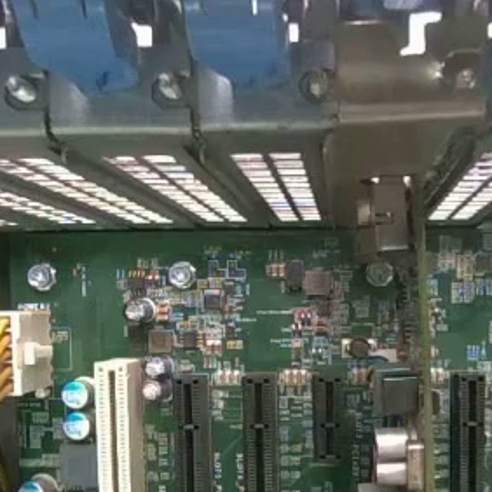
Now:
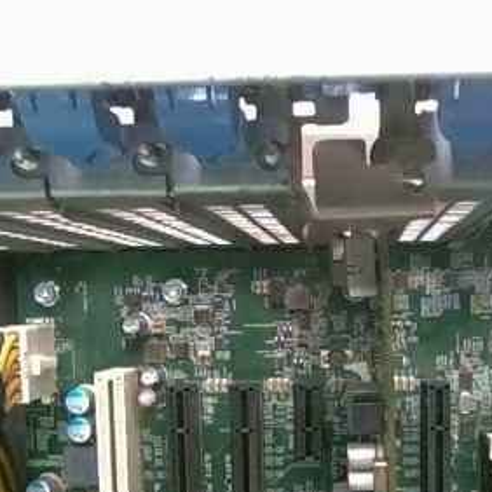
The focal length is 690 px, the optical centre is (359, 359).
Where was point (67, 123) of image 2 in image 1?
[74, 36]
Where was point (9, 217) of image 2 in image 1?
[1, 170]
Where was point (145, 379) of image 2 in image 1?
[150, 370]
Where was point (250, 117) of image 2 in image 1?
[292, 38]
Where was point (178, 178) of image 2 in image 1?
[206, 113]
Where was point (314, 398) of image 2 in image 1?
[336, 391]
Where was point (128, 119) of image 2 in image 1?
[146, 40]
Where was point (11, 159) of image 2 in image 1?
[4, 87]
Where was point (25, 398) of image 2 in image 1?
[17, 390]
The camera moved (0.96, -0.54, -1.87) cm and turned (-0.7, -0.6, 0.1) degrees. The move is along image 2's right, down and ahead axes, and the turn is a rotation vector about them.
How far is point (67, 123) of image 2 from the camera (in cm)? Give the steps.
In image 1: (74, 36)
Lens distortion: small
With the camera's turn undone = (74, 36) rotated by (0.7, 0.6, -0.1) degrees = (80, 28)
Disparity in y = 28 - 123 = -95 px
Pixels from centre = 28 - 359 = -331 px
Depth = (focal length * move down - pixels from centre * move ahead) / disparity = (690 * (-0.54) - (-331) * (-1.87)) / (-95) = (-372.6 - 618.97) / (-95) = -991.57 / (-95) = 10.4 cm
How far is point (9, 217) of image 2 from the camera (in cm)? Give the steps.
In image 1: (1, 170)
Lens distortion: small
With the camera's turn undone = (1, 170) rotated by (0.7, 0.6, -0.1) degrees = (9, 163)
Disparity in y = 163 - 217 = -54 px
Pixels from centre = 163 - 359 = -196 px
Depth = (focal length * move down - pixels from centre * move ahead) / disparity = (690 * (-0.54) - (-196) * (-1.87)) / (-54) = (-372.6 - 366.52) / (-54) = -739.12 / (-54) = 13.7 cm
